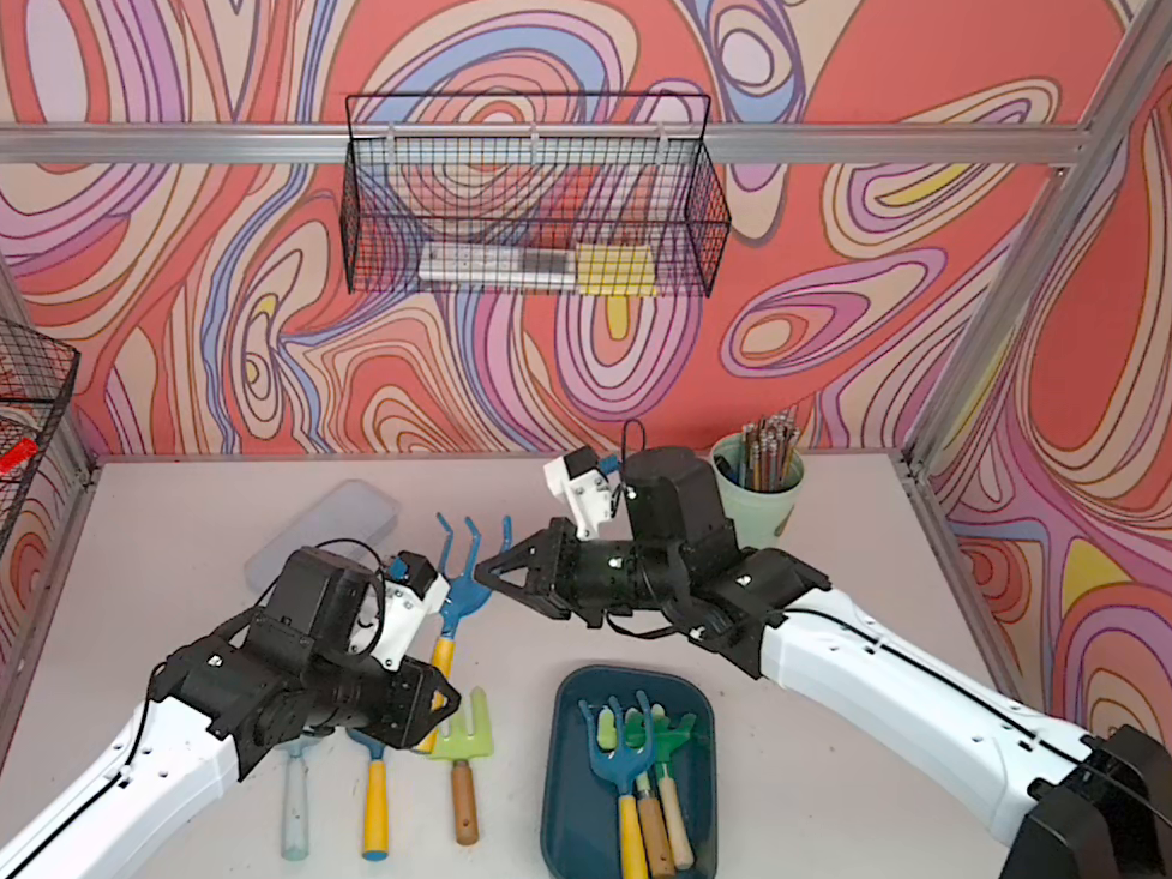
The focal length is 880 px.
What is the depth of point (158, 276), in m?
1.053
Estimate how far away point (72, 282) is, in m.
1.049
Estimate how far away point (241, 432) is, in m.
1.235
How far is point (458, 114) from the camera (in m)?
0.920
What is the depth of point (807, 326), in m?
1.117
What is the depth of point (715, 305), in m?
1.098
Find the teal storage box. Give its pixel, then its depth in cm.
(581, 835), 86.9 cm
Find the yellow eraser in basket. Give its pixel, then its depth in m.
(631, 262), 0.927 m
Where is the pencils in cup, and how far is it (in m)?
(769, 443), 0.995 m
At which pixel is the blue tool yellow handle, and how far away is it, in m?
(623, 765), 0.926 m
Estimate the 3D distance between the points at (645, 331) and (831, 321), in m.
0.233
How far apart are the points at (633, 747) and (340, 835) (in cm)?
31.8
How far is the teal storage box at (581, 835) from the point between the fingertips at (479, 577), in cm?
29.2
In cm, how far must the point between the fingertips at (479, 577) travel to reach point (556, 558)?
11.1
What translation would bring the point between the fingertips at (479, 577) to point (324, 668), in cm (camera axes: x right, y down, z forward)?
-11.5, 6.0, -14.4
